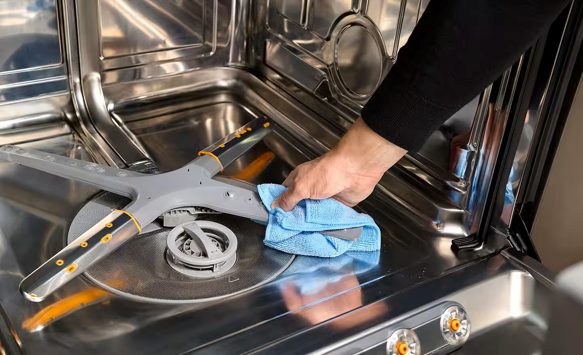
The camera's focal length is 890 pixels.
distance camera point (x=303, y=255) I'd say 1.119 meters.
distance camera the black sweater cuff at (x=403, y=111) I'd say 0.969 meters.
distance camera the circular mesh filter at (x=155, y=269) I'd say 1.072 meters.
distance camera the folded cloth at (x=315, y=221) I'd say 1.091 meters.
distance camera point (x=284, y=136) I'd say 1.387 meters.
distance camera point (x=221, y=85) I'd say 1.514 meters.
